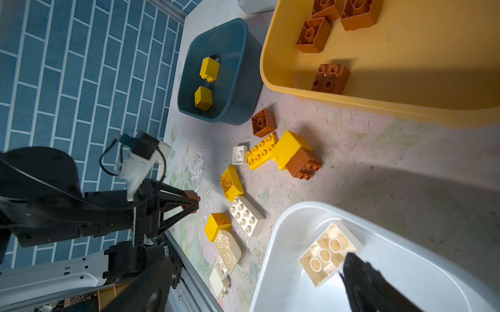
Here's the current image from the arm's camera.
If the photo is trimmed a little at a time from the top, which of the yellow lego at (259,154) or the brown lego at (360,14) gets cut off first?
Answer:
The brown lego.
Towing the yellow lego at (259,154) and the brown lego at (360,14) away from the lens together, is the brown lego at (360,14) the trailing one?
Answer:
Yes.
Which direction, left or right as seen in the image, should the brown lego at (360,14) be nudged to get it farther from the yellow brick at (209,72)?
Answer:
Right.
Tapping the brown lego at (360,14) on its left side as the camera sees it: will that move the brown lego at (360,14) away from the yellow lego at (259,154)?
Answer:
Yes.
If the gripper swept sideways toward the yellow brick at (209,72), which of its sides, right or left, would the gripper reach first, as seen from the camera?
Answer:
Right.
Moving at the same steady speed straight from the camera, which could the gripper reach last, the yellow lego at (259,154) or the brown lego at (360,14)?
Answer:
The yellow lego.
